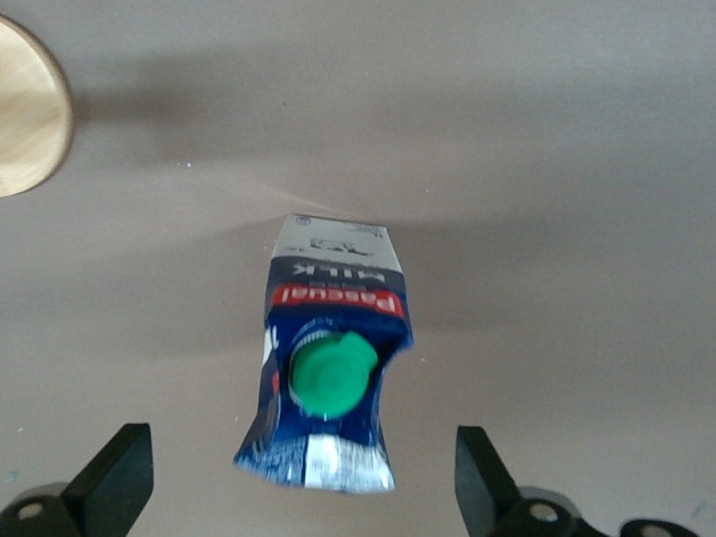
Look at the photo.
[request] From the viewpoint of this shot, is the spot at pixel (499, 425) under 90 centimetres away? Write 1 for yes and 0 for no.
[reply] 1
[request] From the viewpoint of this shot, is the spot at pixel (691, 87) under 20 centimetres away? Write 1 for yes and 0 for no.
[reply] 0
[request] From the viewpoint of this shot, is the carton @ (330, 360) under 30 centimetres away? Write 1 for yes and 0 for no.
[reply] 1
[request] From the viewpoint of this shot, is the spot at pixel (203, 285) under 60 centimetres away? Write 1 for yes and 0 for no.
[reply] 1
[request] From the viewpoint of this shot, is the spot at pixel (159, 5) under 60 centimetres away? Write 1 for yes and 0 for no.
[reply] 1
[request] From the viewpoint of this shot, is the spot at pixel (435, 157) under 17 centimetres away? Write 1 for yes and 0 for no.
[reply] 0
